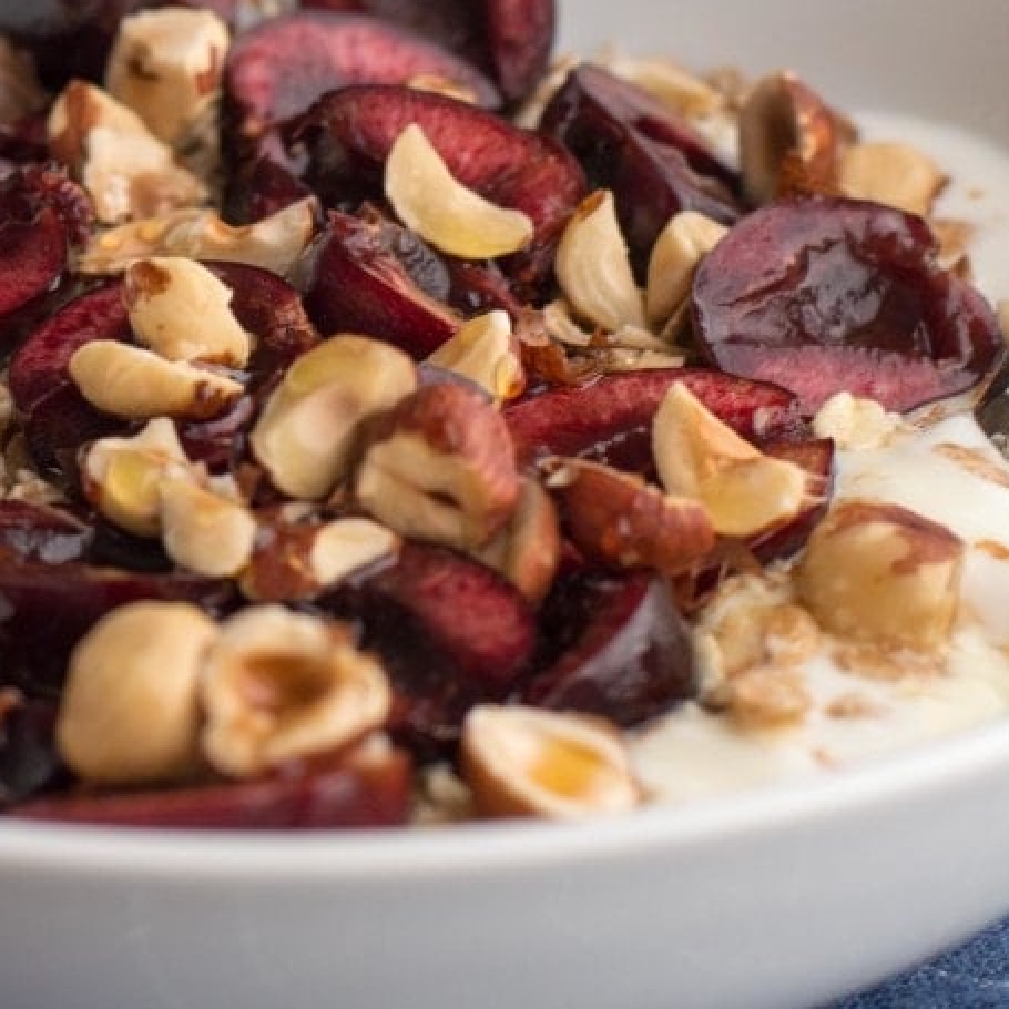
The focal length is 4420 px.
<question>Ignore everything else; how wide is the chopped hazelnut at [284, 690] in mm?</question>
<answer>12 millimeters</answer>
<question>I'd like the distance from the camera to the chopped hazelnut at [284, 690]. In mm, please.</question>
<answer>287 millimeters</answer>
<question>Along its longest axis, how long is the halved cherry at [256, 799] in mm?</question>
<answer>25 millimeters</answer>
